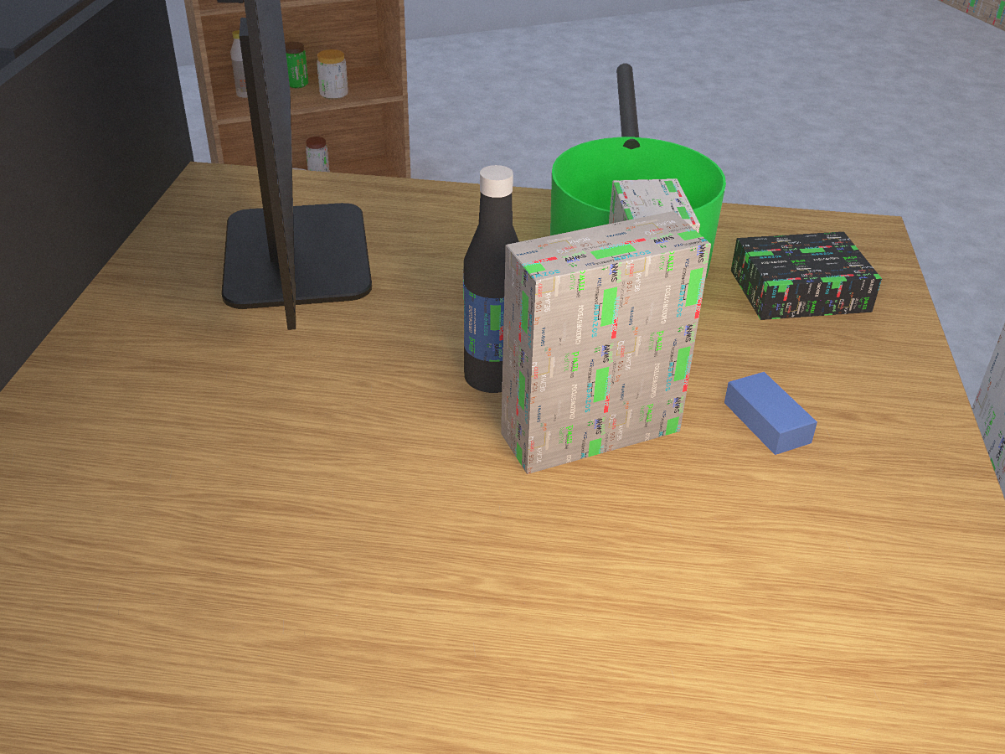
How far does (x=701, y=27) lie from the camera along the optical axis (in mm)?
4230

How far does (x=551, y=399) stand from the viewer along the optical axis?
35.79 inches

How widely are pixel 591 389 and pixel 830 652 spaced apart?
0.294 meters

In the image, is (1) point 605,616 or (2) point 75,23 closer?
(1) point 605,616

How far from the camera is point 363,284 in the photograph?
3.891ft

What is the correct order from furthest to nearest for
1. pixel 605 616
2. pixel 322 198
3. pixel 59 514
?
pixel 322 198, pixel 59 514, pixel 605 616

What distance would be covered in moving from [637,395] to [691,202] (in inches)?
16.17

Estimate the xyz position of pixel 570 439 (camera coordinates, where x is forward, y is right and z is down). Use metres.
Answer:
(0.950, 0.063, 0.058)

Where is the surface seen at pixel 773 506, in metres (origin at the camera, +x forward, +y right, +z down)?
(0.928, 0.244, 0.117)

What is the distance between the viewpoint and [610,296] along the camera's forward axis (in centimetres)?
86.6

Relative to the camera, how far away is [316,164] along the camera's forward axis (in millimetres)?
3036

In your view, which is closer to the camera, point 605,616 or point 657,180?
point 605,616

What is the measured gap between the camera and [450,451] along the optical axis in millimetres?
977

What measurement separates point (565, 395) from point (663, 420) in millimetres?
125

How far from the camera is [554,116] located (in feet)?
11.497

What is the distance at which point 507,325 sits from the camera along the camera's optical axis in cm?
91.1

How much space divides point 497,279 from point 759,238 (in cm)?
40.2
